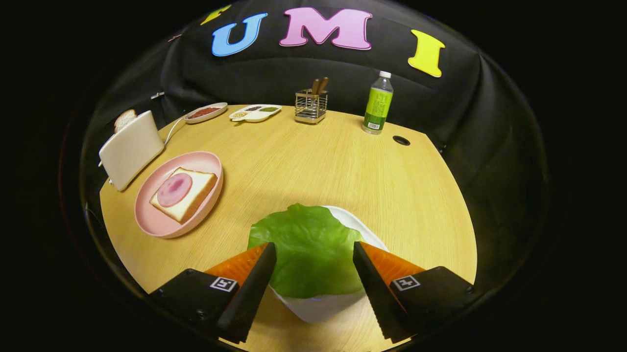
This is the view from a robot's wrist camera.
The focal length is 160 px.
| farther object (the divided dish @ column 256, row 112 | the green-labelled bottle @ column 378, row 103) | divided dish |
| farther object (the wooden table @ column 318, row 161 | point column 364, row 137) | point column 364, row 137 |
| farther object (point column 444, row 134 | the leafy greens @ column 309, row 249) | point column 444, row 134 |
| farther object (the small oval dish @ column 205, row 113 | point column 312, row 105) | small oval dish @ column 205, row 113 |
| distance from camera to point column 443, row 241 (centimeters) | 18.6 |
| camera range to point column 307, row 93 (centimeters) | 42.2 |
